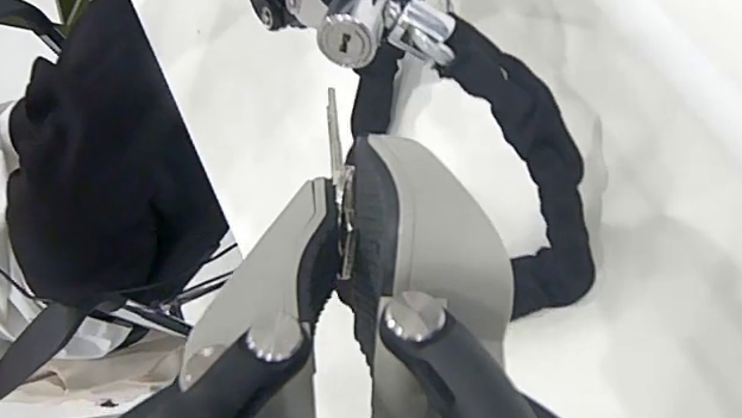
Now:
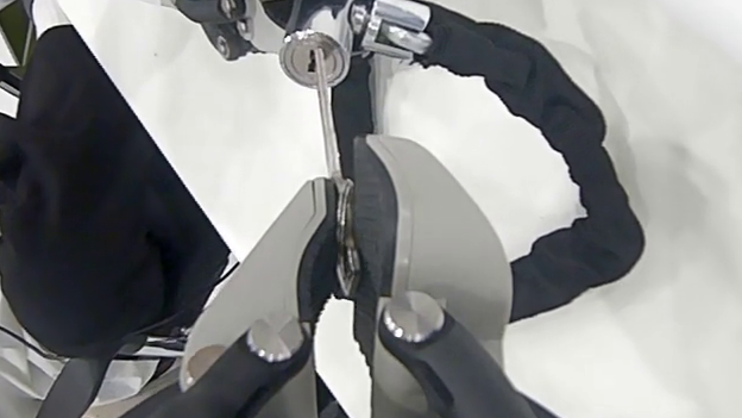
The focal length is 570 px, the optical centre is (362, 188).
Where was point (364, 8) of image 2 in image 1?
[398, 6]
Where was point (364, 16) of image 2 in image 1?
[396, 12]
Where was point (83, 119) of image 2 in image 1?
[116, 78]
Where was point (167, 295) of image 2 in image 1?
[155, 264]
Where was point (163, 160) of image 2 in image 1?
[180, 132]
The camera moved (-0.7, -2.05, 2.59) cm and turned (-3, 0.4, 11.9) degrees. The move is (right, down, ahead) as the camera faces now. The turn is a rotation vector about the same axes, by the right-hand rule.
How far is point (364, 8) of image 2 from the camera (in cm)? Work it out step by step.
Match in image 1: (398, 6)
Lens distortion: small
With the camera's turn undone = (398, 6) rotated by (3, -0.4, -11.9) degrees = (353, -30)
Parallax in y = -30 - 8 = -38 px
Pixels from centre = -30 - 188 = -218 px
Depth = (focal length · move down - pixels from centre · move ahead) / parallax = (570 · (-2.05) - (-218) · 2.59) / (-38) = (-1168.5 - (-564.62)) / (-38) = -603.88 / (-38) = 15.9 cm
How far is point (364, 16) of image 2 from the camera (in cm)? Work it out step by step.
Match in image 1: (396, 12)
Lens distortion: small
With the camera's turn undone = (396, 12) rotated by (3, -0.4, -11.9) degrees = (352, -24)
Parallax in y = -24 - 16 = -40 px
Pixels from centre = -24 - 188 = -212 px
Depth = (focal length · move down - pixels from centre · move ahead) / parallax = (570 · (-2.05) - (-212) · 2.59) / (-40) = (-1168.5 - (-549.08)) / (-40) = -619.42 / (-40) = 15.5 cm
